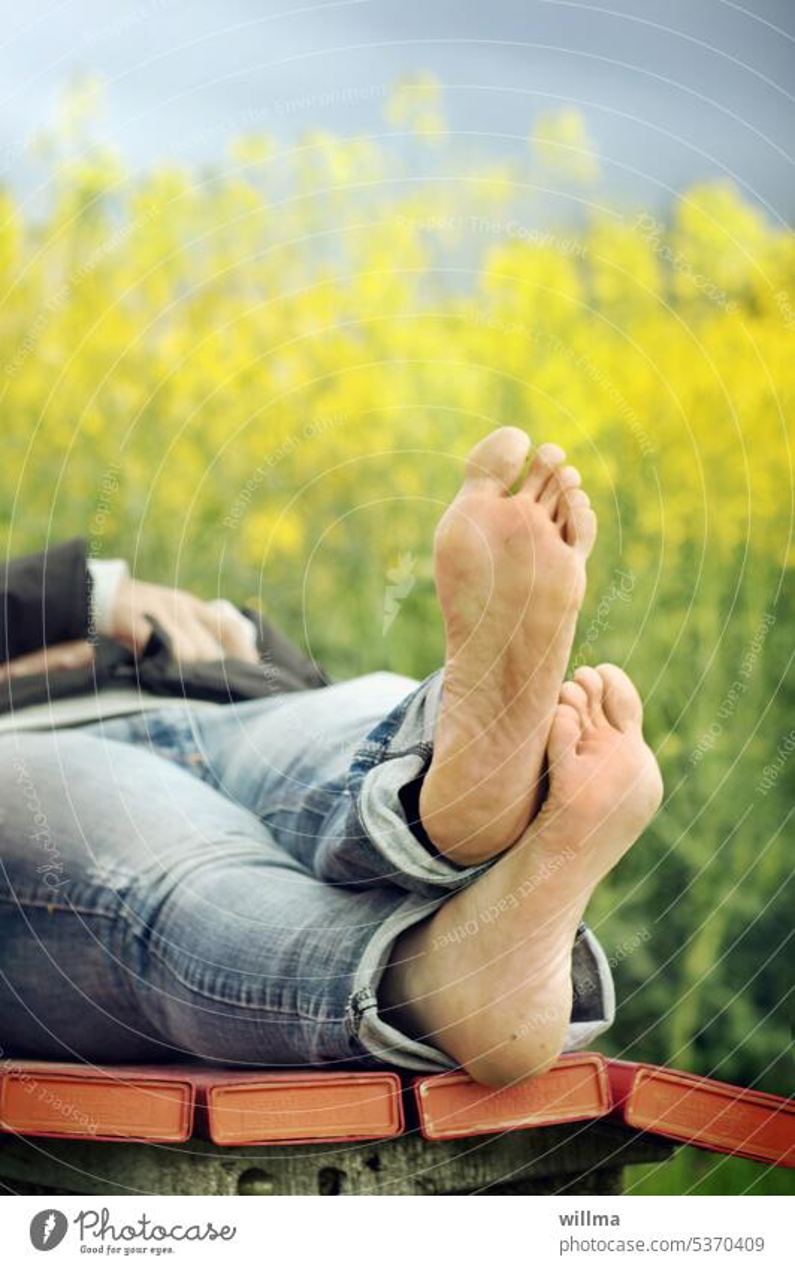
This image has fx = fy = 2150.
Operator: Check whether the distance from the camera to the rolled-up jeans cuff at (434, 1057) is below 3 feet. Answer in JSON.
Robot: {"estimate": false}
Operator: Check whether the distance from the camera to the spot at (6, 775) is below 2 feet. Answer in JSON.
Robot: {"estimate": false}
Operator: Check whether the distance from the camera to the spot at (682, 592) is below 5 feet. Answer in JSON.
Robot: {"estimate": false}
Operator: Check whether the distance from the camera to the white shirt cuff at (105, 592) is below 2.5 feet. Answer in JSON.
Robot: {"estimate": false}
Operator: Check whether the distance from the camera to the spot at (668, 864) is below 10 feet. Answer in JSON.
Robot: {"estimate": true}
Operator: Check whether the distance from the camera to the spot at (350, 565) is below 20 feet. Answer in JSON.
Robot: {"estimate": true}
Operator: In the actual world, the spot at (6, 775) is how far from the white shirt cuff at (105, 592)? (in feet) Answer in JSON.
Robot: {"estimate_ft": 0.9}
